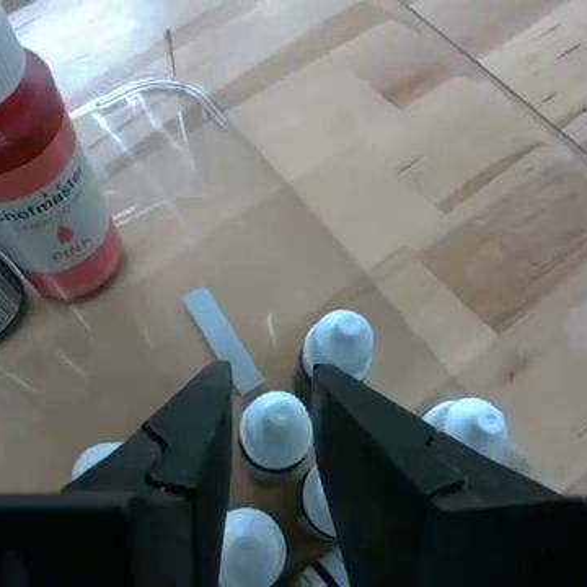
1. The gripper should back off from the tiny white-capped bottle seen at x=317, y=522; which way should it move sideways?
Left
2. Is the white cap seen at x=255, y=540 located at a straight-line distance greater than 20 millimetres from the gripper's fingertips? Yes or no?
Yes
